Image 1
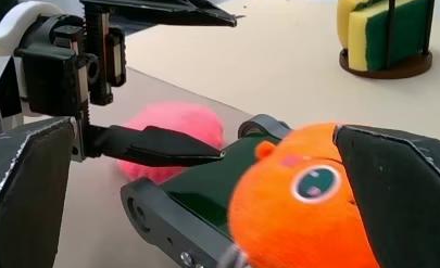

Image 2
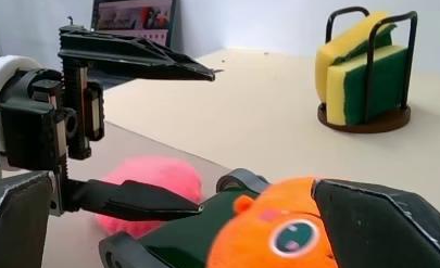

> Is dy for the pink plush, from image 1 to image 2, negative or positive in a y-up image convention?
negative
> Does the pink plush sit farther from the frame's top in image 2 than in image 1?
yes
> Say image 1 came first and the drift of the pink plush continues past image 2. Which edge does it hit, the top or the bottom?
the bottom
